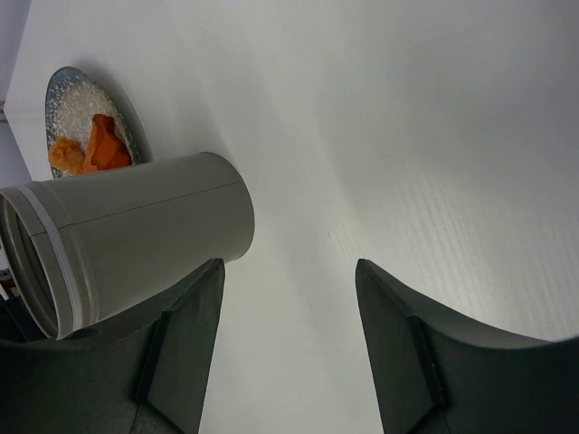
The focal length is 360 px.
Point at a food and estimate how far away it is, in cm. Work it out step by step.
Pixel: (65, 154)
Edge pixels: (62, 169), (74, 140)
Apparent span = sqrt((74 - 62)**2 + (169 - 140)**2) = 31 px
True span ~ 4.2 cm
Distance from the camera = focal length * true span / apparent span = 360 * 4.2 / 31 = 48.8 cm
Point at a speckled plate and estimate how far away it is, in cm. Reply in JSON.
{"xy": [75, 99], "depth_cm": 44.7}
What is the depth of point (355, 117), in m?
0.217
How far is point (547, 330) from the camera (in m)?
0.181
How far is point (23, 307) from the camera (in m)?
0.313
